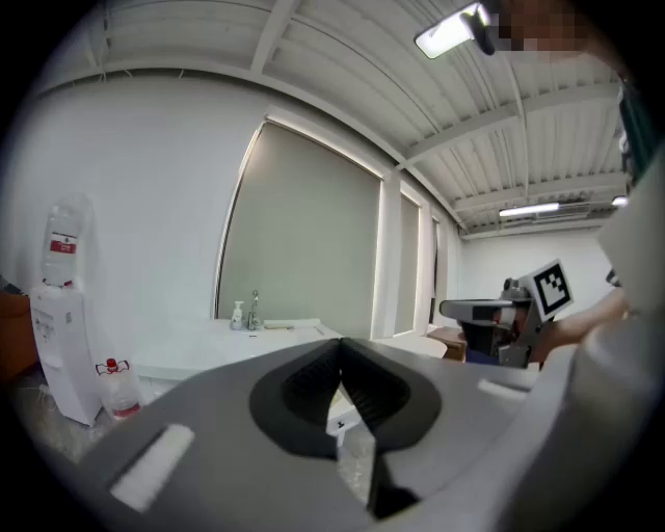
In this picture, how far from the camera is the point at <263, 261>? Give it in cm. 111.1 cm
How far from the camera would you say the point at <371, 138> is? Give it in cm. 145.9 cm
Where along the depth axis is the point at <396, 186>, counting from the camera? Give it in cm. 191.3 cm
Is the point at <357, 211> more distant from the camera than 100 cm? Yes
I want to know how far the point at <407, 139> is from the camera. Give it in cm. 158.7 cm
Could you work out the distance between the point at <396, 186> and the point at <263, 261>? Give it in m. 1.896 m
